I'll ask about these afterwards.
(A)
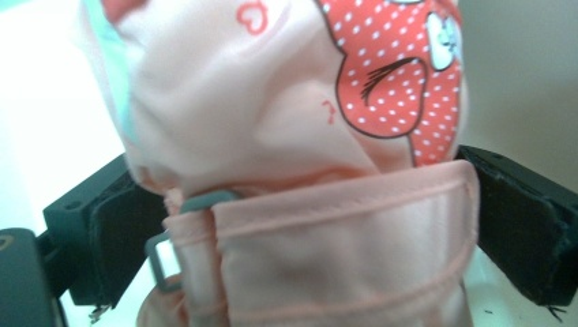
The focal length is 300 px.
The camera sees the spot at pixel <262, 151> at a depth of 5 cm.
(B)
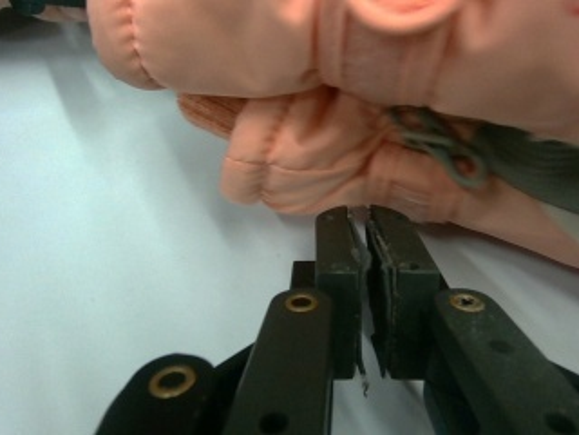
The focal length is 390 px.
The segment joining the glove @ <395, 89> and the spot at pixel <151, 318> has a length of 10 cm.
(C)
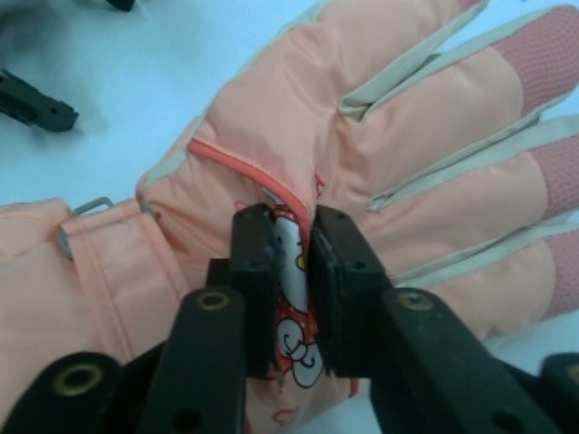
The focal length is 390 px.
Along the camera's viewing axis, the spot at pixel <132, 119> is 21 cm out.
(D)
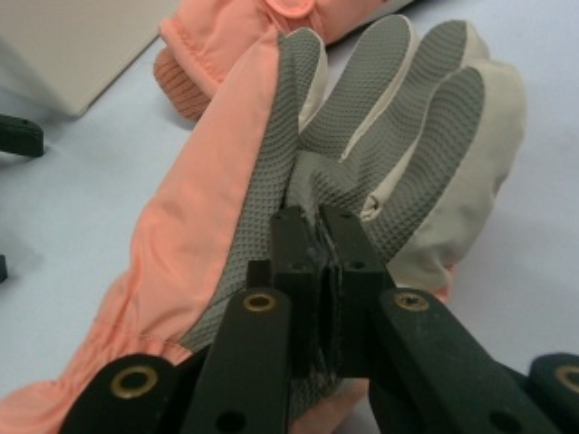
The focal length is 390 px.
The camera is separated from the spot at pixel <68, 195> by 22 cm.
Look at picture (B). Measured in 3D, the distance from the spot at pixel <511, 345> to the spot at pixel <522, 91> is 5 cm.
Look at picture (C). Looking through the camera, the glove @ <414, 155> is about 11 cm away.
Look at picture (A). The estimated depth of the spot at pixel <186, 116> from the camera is 5 cm.
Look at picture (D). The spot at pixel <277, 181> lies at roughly 11 cm from the camera.
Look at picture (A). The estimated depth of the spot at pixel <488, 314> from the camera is 13 cm.
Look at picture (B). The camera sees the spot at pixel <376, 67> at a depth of 8 cm.
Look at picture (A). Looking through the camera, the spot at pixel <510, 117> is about 14 cm away.
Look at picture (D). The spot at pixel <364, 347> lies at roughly 8 cm from the camera.
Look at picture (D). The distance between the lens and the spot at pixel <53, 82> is 24 cm.
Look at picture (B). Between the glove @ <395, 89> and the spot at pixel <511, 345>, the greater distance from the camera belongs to the glove @ <395, 89>.
